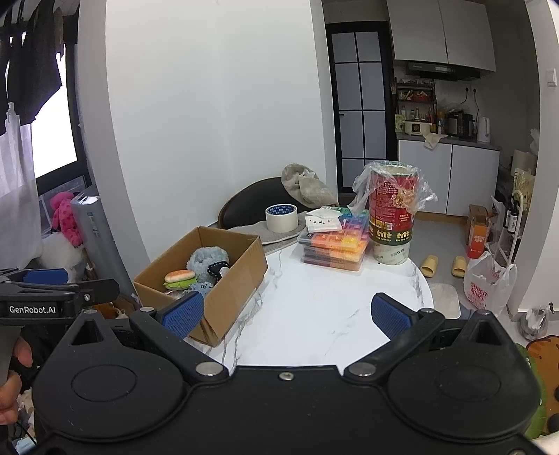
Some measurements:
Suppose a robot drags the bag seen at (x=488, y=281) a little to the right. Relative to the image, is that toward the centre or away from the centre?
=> away from the centre
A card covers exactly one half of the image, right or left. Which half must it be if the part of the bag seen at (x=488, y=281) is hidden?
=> right
